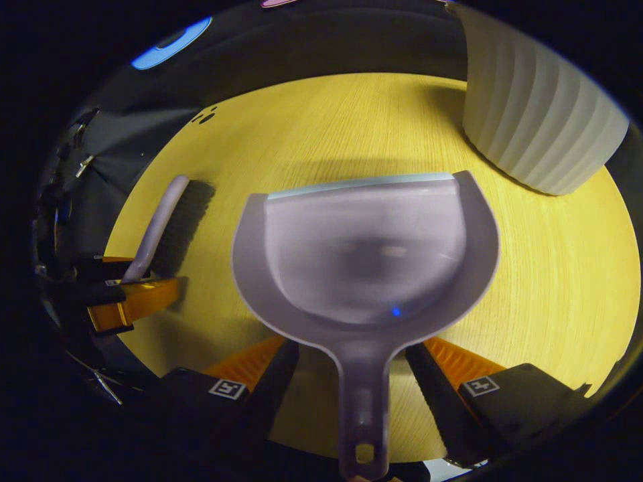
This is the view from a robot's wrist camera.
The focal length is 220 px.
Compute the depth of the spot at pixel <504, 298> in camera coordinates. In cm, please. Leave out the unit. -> 11.2
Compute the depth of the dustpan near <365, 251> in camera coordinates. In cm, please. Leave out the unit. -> 15.0
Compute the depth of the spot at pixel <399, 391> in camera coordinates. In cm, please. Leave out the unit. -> 11.0
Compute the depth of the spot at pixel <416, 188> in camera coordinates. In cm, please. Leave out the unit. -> 14.8
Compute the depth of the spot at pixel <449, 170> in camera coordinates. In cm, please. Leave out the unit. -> 16.6
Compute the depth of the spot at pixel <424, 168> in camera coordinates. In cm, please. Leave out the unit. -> 17.4
